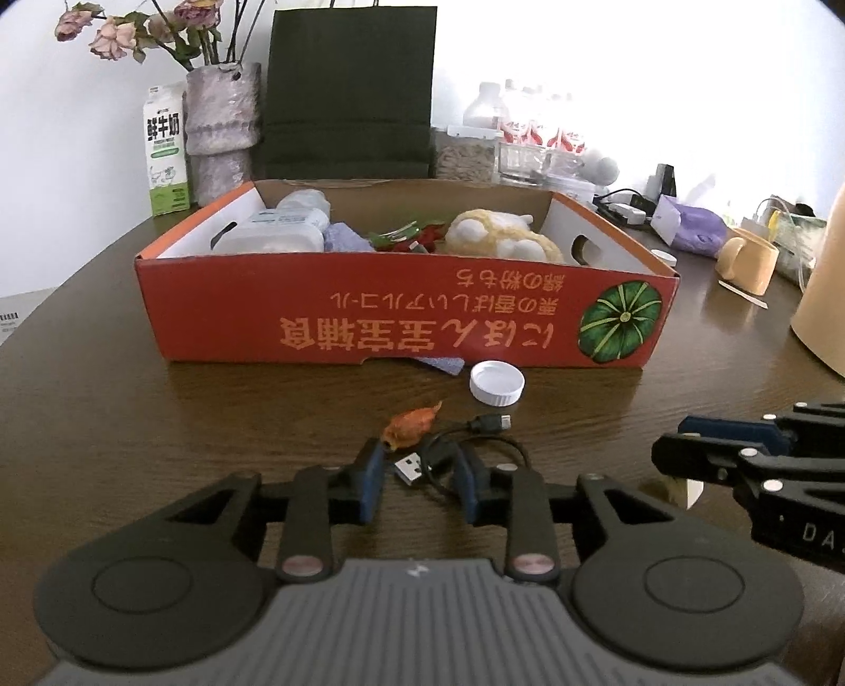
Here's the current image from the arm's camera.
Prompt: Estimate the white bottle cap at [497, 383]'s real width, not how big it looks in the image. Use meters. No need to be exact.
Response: Best guess: 0.03m.

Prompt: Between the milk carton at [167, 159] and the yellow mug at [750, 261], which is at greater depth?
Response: The milk carton is the more distant one.

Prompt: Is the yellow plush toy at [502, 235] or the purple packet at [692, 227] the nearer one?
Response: It's the yellow plush toy.

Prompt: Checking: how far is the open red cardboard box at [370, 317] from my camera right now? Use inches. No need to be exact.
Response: I'd estimate 8in.

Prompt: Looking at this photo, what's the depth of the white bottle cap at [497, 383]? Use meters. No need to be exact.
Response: 0.21m, roughly.

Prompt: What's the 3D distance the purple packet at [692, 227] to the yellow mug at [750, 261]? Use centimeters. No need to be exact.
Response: Roughly 14cm.

